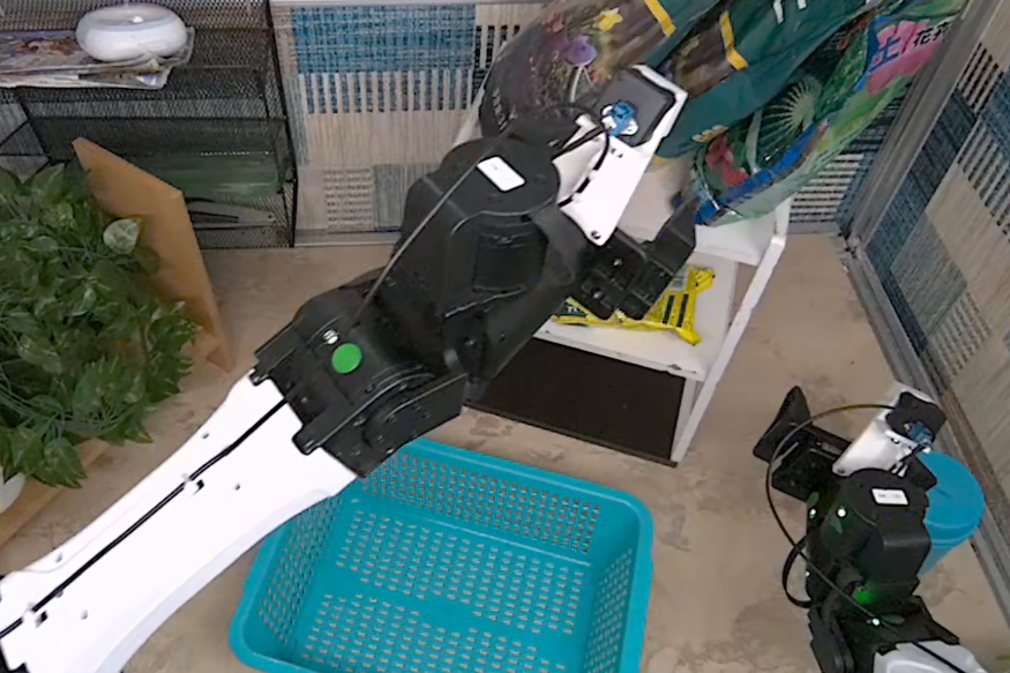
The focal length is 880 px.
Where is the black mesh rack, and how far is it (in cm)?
(219, 131), 112.9 cm
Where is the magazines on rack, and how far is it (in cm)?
(40, 57), 92.7 cm
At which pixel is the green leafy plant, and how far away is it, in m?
(28, 290), 0.838 m
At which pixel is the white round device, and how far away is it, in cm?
(128, 31), 87.8 cm
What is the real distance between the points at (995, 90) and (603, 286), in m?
0.757
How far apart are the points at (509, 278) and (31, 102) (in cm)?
85.5
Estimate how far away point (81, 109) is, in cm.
109.1
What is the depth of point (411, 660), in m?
0.867
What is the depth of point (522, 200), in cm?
39.3
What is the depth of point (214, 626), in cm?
78.6
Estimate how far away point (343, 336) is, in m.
0.428
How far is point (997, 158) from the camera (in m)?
0.980
